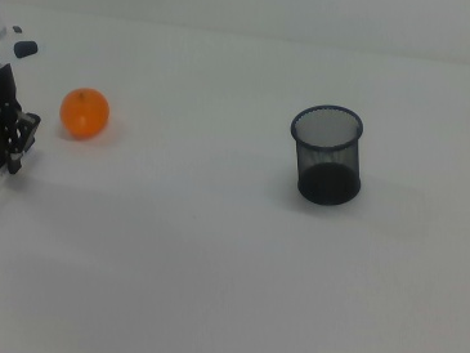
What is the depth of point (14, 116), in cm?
107.2
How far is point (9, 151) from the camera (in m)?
1.11
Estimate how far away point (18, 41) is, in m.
1.03
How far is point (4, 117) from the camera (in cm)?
107.6
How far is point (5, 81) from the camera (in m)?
1.05
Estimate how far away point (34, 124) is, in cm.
108.0
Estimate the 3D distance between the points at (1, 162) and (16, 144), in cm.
6.0
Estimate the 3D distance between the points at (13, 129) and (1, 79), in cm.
9.6
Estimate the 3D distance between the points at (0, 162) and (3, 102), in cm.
12.2
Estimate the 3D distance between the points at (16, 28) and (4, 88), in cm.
8.1
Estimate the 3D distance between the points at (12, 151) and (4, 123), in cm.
5.1
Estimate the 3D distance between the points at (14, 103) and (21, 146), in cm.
6.3
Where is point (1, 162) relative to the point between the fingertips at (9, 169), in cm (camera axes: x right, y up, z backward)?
-1.0, 1.0, 0.7
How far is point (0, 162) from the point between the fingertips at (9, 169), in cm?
1.8
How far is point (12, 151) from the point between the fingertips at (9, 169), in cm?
4.8
